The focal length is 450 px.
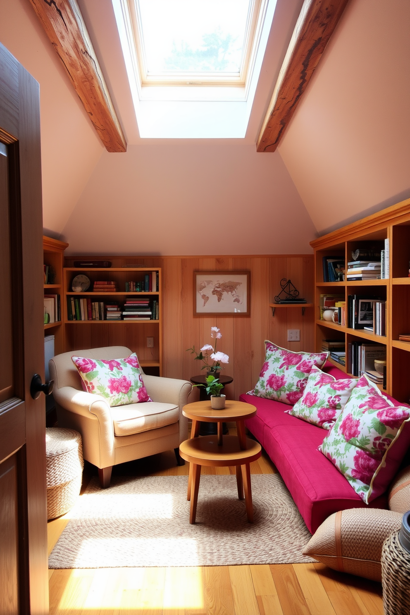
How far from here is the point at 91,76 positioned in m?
2.36

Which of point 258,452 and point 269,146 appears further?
point 269,146

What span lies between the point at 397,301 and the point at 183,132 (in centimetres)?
198

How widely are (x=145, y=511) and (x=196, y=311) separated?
84.7 inches

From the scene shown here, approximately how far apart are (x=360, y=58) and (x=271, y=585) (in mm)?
2434

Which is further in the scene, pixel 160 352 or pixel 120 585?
pixel 160 352

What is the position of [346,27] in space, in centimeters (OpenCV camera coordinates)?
(62, -122, 196)

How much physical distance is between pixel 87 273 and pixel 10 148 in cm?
326

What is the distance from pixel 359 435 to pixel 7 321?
1.77m

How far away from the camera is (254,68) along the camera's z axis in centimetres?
279

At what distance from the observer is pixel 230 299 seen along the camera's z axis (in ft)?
14.8

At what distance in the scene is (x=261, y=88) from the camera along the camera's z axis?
8.85ft

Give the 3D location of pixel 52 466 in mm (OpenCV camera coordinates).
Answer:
(-906, 945, 2664)

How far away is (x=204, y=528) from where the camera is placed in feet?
8.43

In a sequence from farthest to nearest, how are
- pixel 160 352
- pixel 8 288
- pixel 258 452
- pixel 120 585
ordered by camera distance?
1. pixel 160 352
2. pixel 258 452
3. pixel 120 585
4. pixel 8 288

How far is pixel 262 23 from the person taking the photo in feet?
7.99

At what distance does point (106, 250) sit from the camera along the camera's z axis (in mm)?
4461

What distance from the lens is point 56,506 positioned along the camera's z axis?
270 cm

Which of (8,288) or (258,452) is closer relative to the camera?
(8,288)

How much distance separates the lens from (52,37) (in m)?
2.00

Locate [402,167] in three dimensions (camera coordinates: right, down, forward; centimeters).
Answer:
(103, -73, 235)

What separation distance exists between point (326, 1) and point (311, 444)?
7.58 ft

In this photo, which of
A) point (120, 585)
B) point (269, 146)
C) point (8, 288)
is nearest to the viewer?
point (8, 288)
